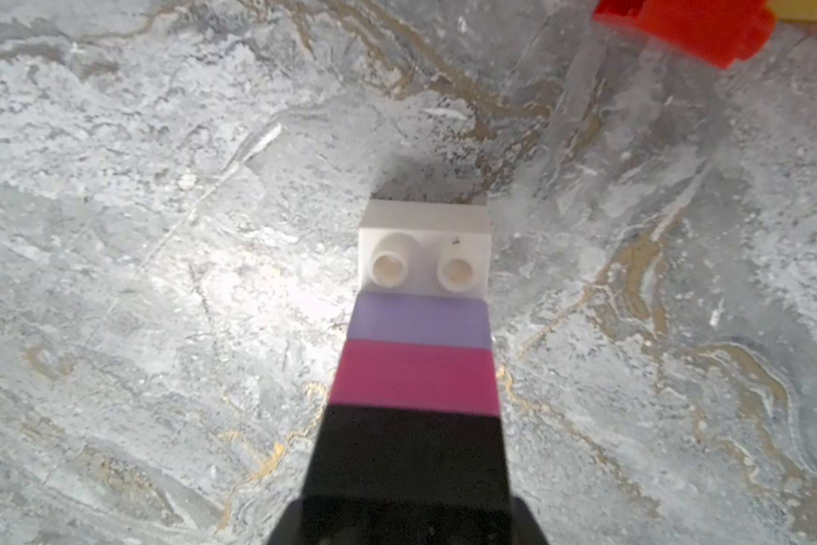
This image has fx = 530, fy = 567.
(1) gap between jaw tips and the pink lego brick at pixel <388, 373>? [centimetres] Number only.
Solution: 2.6
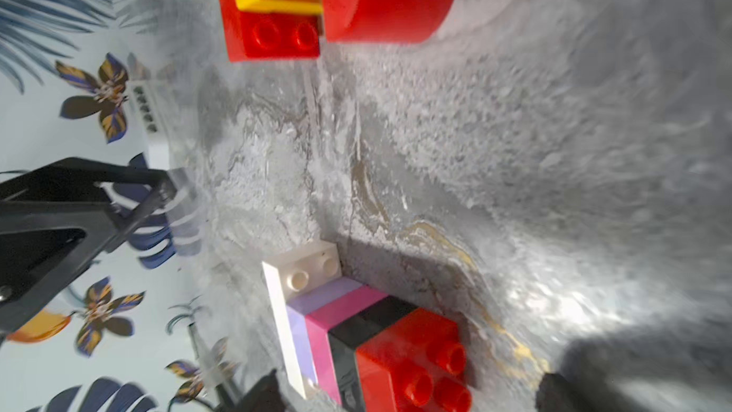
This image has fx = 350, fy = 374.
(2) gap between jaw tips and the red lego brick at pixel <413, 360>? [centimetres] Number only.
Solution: 1.6
